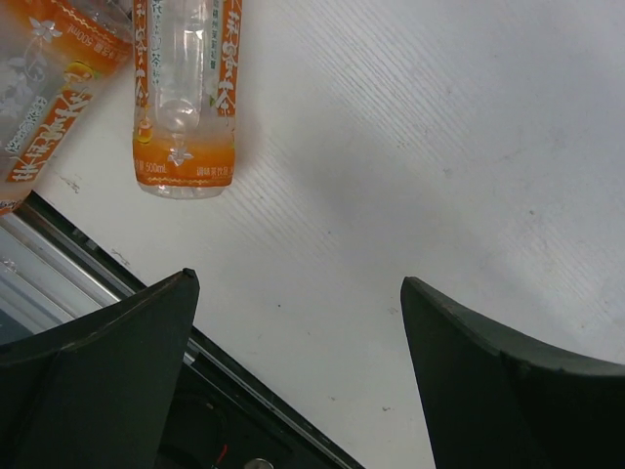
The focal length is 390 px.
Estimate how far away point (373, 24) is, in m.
0.250
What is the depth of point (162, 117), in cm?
21.8
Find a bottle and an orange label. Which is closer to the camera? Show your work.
Bottle: at (186, 38), depth ≈ 20.8 cm
Orange label: at (70, 103), depth ≈ 24.5 cm
Comparison: 20.8 < 24.5
Answer: bottle
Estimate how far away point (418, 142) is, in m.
0.272
